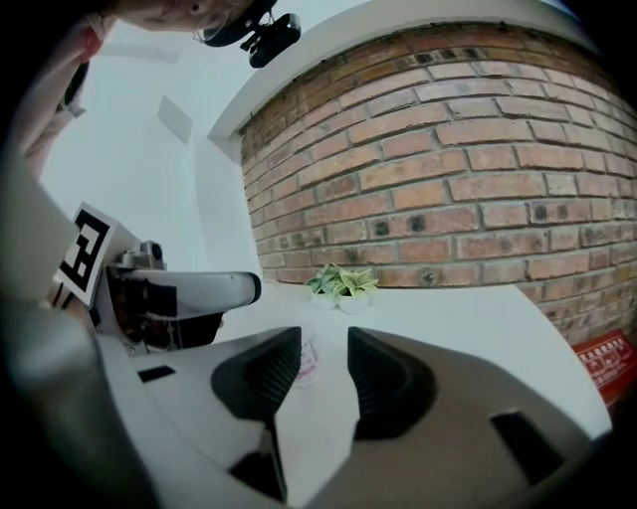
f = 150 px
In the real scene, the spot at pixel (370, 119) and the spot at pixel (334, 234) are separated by 29.9 cm, point to point.
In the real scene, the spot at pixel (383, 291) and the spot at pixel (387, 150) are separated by 32.1 cm, point to point.
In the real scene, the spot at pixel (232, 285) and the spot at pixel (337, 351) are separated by 18.1 cm, point to point.
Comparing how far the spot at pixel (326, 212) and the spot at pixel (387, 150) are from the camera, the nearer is the spot at pixel (387, 150).
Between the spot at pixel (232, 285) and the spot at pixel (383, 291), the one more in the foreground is the spot at pixel (232, 285).
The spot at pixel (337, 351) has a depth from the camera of 19.4 cm.
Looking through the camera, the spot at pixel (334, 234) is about 39.1 cm away.
